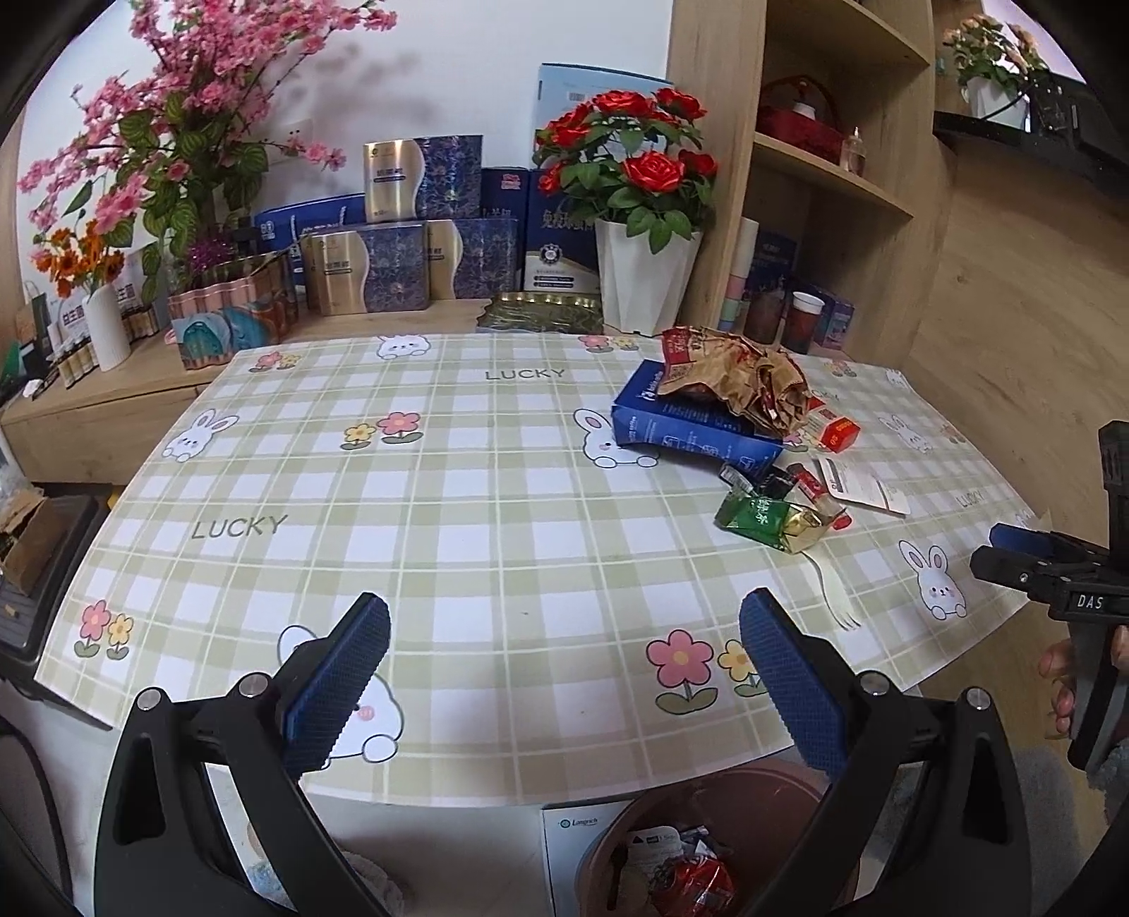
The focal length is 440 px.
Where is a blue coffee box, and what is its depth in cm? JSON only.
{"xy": [672, 422], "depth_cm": 35.1}
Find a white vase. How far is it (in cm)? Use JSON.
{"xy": [641, 284], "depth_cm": 62.8}
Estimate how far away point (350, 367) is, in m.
0.481
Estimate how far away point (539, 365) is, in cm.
51.0
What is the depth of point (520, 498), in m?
0.331
